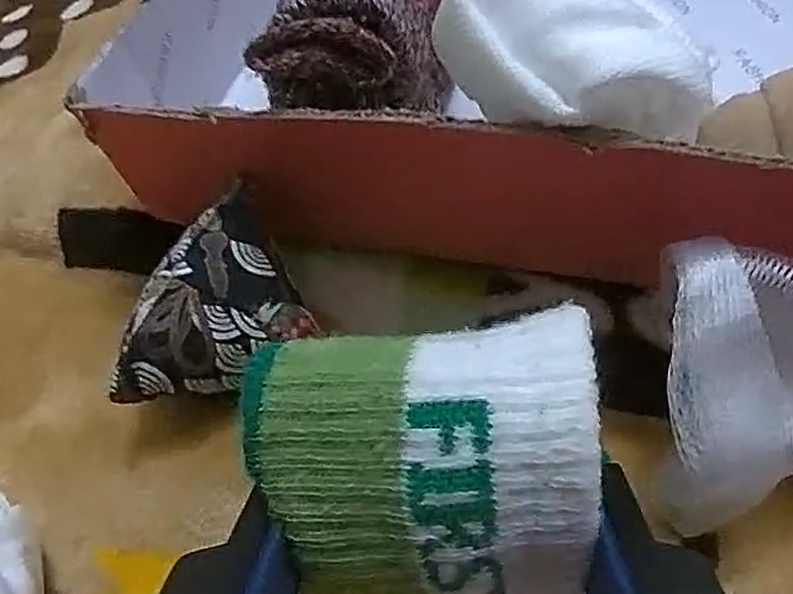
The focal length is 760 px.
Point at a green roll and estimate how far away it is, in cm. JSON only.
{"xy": [434, 468], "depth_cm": 9.8}
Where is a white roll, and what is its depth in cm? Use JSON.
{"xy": [570, 54], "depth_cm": 11.7}
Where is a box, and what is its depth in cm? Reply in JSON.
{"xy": [570, 190], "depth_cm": 13.3}
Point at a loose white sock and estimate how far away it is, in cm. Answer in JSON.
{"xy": [755, 388], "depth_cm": 11.0}
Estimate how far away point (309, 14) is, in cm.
14.7
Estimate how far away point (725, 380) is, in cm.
11.1
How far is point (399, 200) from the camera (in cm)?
15.5
